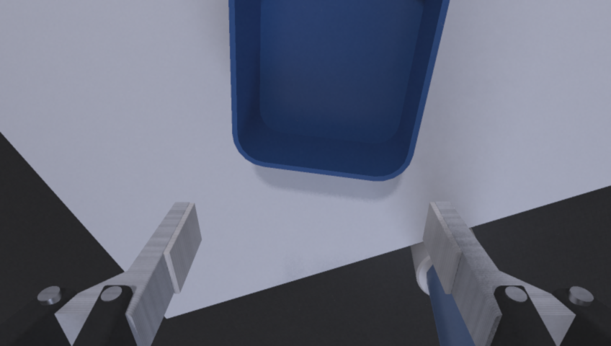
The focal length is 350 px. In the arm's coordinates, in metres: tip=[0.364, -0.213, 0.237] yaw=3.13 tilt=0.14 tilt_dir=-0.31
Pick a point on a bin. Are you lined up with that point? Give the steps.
Bin: at (332, 82)
Where the gripper would land: (345, 69)
Gap right in the image ≈ -0.014 m
Gap up in the image ≈ -0.014 m
Image right, in the arm's axes = (cos(yaw), sin(yaw)) = (cos(3.13), sin(3.13)) = (-1.000, 0.012)
Image up, in the arm's axes = (-sin(yaw), cos(yaw)) = (-0.012, -1.000)
Move = gap right × image right + gap up × image up = -0.014 × (-1.000, 0.012) + (-0.014) × (-0.012, -1.000) = (0.014, 0.014) m
New position = tip + move = (0.364, -0.213) + (0.014, 0.014) = (0.378, -0.199) m
Length of the move = √(0.014² + 0.014²) = 0.01980 m
Lined up (within 0.02 m)? 0.01980 < 0.02, so yes
